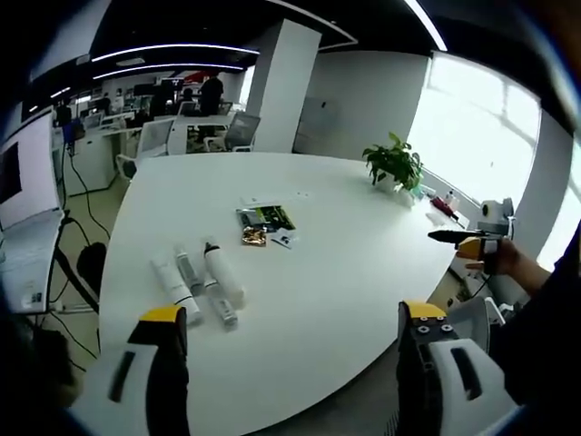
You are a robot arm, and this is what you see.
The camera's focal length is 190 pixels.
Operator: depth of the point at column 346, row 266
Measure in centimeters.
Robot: Depth: 48.2 cm.
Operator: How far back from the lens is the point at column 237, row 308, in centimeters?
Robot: The point at column 237, row 308 sits about 32.1 cm away.
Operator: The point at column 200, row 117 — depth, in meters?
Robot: Roughly 2.432 m.
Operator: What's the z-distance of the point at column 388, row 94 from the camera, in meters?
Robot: It's about 2.139 m away.
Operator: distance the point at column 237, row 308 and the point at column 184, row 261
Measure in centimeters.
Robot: approx 14.6 cm
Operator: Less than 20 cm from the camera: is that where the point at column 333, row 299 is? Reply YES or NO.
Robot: NO
